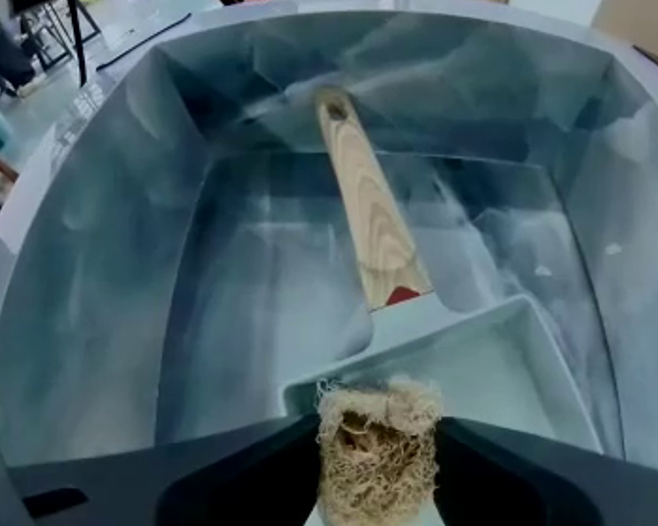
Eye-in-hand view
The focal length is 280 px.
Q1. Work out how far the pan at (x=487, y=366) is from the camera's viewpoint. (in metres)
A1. Roughly 0.159 m.

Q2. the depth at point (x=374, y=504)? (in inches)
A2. 3.1 in, roughly.

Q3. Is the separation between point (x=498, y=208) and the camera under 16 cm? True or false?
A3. False

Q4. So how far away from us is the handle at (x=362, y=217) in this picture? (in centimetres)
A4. 15.8 cm or so.

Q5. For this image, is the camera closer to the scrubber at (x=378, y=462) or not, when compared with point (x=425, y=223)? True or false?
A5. True

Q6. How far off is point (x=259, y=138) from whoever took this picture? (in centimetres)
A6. Roughly 24.5 cm.

